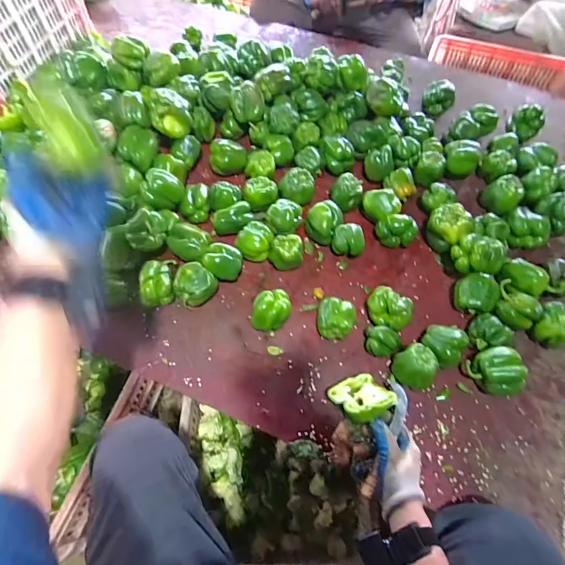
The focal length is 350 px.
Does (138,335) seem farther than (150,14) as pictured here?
No

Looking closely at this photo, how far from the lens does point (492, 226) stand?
2.463 feet

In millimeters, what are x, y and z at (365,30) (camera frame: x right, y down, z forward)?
(283, -860, 1201)

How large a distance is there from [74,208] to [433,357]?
0.583m

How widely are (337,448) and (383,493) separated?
10.3cm

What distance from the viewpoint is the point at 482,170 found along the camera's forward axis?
86.7 centimetres

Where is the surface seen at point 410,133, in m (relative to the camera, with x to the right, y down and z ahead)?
(0.324, -0.377, 0.893)

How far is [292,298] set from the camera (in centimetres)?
72.3

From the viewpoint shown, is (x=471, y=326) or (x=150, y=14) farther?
(x=150, y=14)

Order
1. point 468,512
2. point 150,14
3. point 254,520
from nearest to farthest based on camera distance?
point 468,512 → point 254,520 → point 150,14

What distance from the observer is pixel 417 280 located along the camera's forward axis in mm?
748

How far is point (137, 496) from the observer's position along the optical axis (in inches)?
17.32

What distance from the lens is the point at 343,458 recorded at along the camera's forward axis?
1.917ft

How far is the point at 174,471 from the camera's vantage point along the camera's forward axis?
479 millimetres

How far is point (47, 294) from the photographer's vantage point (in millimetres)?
341

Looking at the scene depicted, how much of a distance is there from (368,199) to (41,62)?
0.940 metres

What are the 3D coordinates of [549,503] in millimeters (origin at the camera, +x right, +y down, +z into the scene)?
(434, 360, 573)

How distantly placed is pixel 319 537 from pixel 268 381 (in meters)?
0.294

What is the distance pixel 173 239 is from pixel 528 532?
0.754 meters

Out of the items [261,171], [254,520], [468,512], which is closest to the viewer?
[468,512]

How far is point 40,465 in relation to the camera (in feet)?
1.016

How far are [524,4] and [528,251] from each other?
1.311 metres

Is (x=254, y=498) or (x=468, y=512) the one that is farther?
(x=254, y=498)
